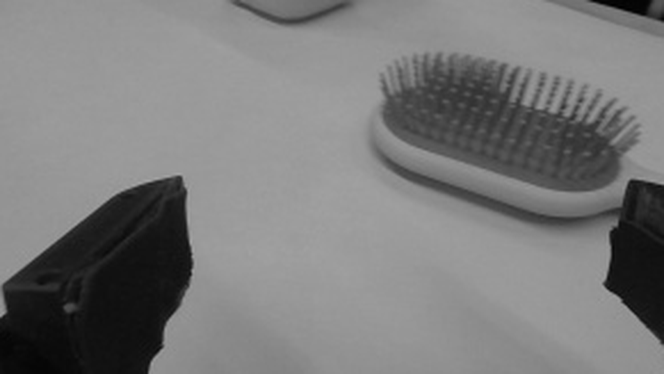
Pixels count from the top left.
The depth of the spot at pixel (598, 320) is 17 centimeters.
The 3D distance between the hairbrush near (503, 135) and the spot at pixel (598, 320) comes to 8 centimeters.
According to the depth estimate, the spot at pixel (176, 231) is 9 centimeters from the camera.
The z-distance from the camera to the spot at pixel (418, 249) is 20 centimeters.
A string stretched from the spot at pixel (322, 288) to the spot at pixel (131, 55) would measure 21 centimeters.
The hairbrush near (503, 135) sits 21 centimeters from the camera.
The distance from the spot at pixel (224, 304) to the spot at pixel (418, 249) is 8 centimeters.
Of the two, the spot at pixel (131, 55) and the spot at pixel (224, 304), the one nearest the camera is the spot at pixel (224, 304).
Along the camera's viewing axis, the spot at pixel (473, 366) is 16 centimeters out.
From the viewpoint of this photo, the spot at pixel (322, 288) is 18 centimeters away.
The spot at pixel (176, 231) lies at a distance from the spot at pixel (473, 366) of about 11 centimeters.
